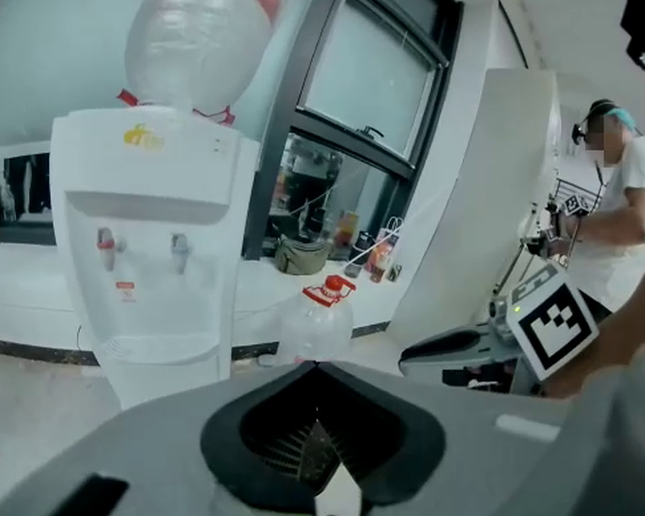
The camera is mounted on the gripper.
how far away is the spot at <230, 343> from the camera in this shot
39.3 cm

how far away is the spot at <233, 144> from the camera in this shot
23.6 cm

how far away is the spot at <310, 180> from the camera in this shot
113.9 cm

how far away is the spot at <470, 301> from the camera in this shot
92.4 cm

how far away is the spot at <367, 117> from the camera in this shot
96.1 cm

